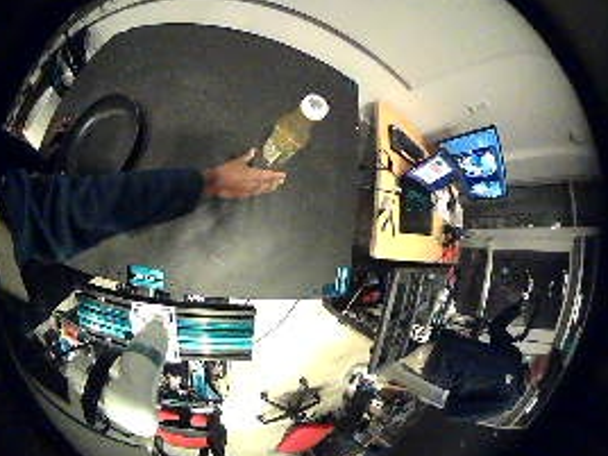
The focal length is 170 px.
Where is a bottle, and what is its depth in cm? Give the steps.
Pixel: (289, 137)
Edges: (281, 117), (305, 142)
Size in the image = √((305 - 281)² + (142 - 117)²) = 35 px
Physical size ≈ 6.3 cm
Distance = focal length × physical size / size in the image = 170 × 6.3 / 35 = 30.6 cm
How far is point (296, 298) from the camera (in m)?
0.432
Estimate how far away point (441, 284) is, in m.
0.828
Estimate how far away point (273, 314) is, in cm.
108.7
